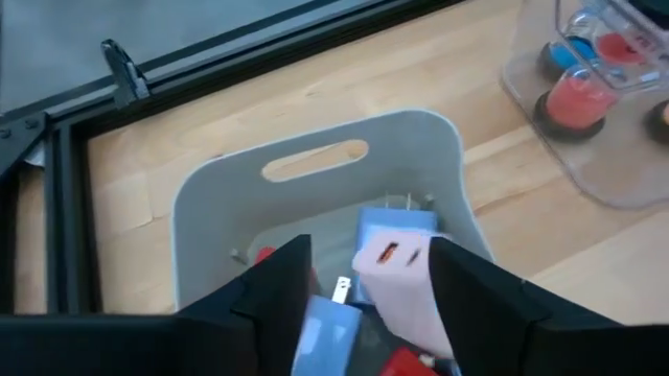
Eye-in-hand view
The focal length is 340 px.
teleop check: sideways distance from claw to the pink block at (392, 281), in m?
0.013 m right.
What vertical jog, in the gripper's frame, puts the fingertips in line with the pink block at (392, 281), in m?
0.030 m down.
